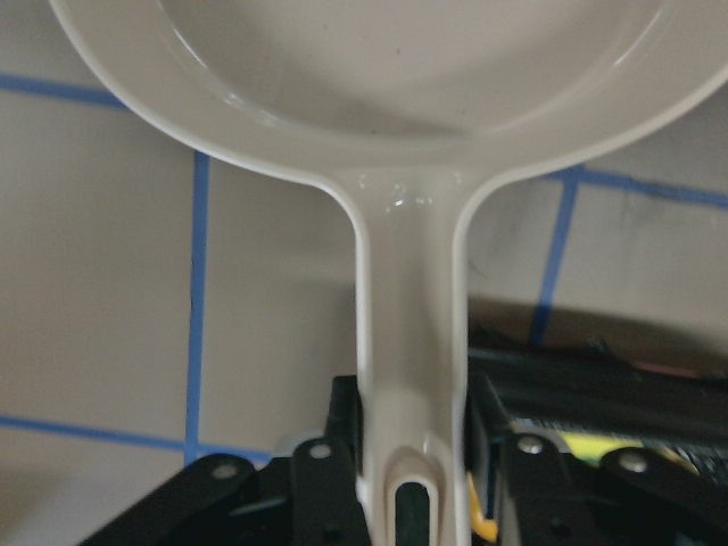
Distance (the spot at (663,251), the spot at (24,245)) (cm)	43.1
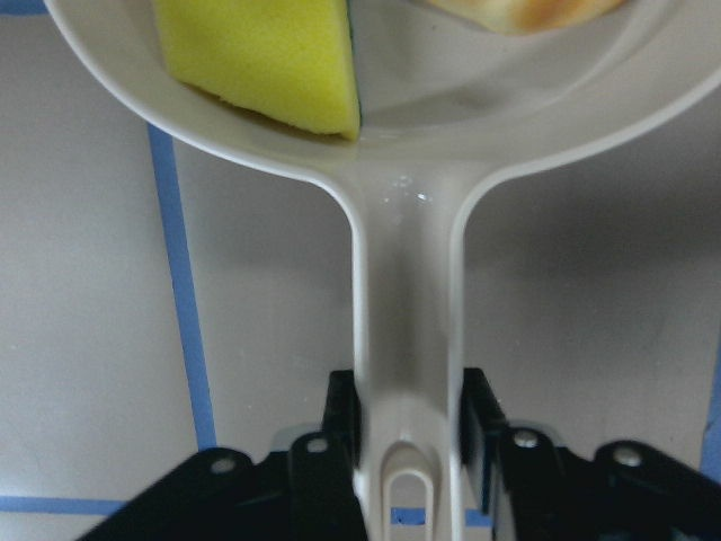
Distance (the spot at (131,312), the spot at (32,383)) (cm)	6.7
